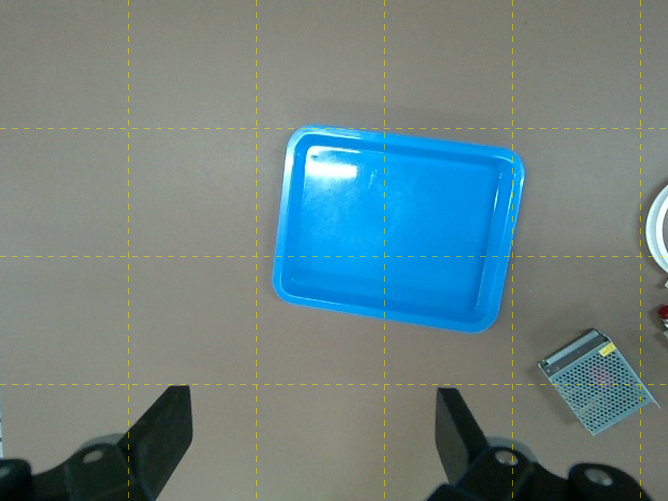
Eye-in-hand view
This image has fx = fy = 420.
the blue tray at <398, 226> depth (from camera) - 62.4 cm.
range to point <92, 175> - 67.6 cm.
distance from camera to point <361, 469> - 68.1 cm.
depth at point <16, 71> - 67.0 cm.
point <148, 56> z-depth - 64.1 cm.
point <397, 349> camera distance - 64.8 cm.
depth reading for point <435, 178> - 60.8 cm.
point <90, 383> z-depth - 72.5 cm.
